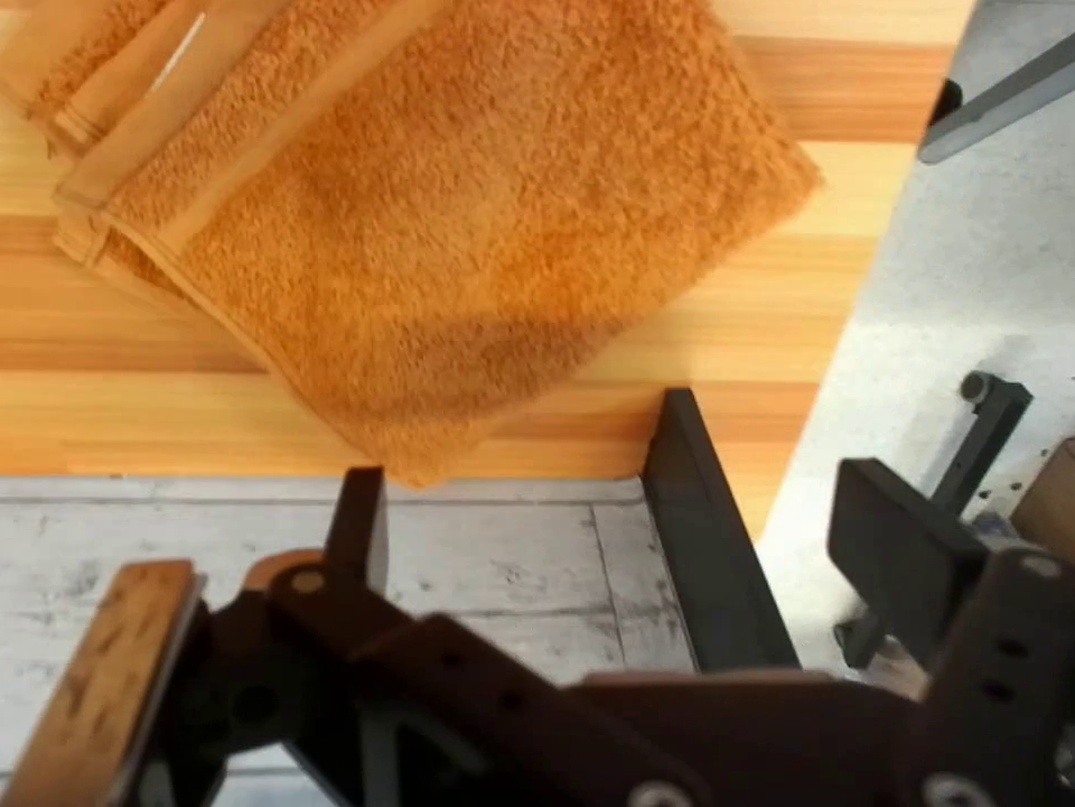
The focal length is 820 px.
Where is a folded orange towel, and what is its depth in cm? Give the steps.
Position in the image: (433, 224)
Edges: (56, 242), (746, 242)
Apparent size = 746 - 56 = 690 px
Actual size ~ 20.8 cm
Distance = focal length * actual size / apparent size = 820 * 20.8 / 690 = 24.7 cm
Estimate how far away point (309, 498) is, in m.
0.304
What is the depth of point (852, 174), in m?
0.251
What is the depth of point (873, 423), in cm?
102.5
